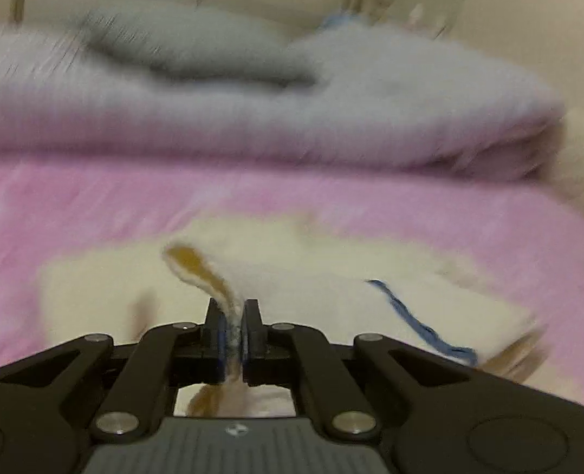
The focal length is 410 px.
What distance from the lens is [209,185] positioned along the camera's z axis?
47.4cm

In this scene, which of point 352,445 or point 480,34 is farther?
point 480,34

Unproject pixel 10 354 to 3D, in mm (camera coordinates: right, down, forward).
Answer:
(-176, 79, 204)

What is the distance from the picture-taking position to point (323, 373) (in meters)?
0.08

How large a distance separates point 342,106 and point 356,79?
0.691ft

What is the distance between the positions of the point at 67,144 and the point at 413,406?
0.50 m

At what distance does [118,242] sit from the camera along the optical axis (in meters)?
0.34

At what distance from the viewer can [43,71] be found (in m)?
0.40

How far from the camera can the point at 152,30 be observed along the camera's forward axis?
0.50 m

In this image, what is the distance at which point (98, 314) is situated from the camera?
259 mm

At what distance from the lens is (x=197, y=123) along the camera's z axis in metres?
0.51

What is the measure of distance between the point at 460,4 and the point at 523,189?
94.2cm

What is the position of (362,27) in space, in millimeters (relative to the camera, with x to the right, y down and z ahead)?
(227, -619, 1085)

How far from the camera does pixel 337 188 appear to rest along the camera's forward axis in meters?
0.58

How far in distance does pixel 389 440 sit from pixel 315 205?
0.46 metres

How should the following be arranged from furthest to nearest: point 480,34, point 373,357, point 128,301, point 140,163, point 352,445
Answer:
1. point 480,34
2. point 140,163
3. point 128,301
4. point 373,357
5. point 352,445

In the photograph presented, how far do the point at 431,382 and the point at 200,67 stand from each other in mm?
543

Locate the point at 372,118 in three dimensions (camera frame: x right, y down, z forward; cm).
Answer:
(14.0, -19.7, 65.3)

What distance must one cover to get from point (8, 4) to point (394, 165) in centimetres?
155.8

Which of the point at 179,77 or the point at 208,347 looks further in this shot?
the point at 179,77

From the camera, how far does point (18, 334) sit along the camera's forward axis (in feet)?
0.72

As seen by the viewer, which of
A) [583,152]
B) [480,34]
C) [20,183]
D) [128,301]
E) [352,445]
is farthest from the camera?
[480,34]

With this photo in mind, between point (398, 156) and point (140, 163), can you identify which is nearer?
point (140, 163)
